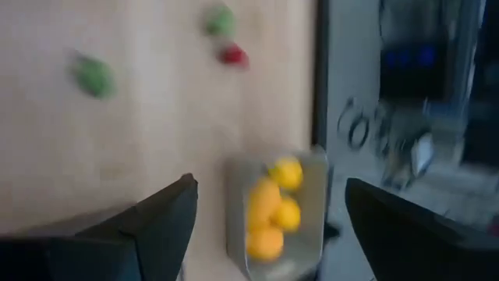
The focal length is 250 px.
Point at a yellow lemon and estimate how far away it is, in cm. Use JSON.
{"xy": [286, 172], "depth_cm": 37.4}
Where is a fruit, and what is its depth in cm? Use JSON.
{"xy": [263, 238], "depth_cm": 36.3}
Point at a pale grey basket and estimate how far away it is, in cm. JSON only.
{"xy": [297, 262], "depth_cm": 40.8}
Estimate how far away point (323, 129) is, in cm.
46.8
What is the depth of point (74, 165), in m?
0.255
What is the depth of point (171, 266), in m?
0.079
